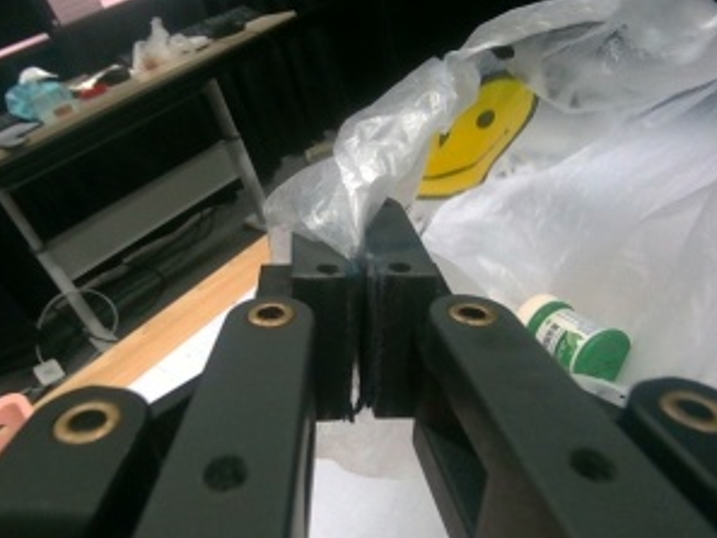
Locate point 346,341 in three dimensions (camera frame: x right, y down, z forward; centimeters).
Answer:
(-0.2, 1.3, 9.1)

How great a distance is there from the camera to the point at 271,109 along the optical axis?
2.10m

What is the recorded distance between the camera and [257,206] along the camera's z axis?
76.84 inches

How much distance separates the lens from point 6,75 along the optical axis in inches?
51.62

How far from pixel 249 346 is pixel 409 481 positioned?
0.824 ft

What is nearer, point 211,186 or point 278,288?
point 278,288

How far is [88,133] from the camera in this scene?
3.339 ft

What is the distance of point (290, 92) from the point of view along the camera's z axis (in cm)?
213.1

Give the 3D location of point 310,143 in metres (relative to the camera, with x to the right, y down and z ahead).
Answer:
(-0.215, -0.551, 2.288)

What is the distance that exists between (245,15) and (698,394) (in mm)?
1688

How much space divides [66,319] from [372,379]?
1801 millimetres

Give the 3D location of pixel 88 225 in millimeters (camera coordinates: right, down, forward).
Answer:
(-855, -138, 1582)

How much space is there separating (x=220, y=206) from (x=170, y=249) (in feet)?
0.98

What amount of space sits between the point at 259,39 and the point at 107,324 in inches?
39.96

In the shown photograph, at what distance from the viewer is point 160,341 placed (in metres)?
0.49

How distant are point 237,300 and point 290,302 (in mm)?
417

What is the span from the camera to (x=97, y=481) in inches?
1.95

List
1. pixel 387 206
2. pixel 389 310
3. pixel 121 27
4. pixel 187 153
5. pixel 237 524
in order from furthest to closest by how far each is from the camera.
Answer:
pixel 187 153 → pixel 121 27 → pixel 387 206 → pixel 389 310 → pixel 237 524

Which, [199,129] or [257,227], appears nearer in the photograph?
[199,129]

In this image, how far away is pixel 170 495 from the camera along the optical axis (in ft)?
0.16

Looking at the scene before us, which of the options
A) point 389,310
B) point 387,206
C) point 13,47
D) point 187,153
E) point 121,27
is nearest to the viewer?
point 389,310

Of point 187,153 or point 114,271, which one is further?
point 114,271

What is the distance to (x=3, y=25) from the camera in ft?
4.21
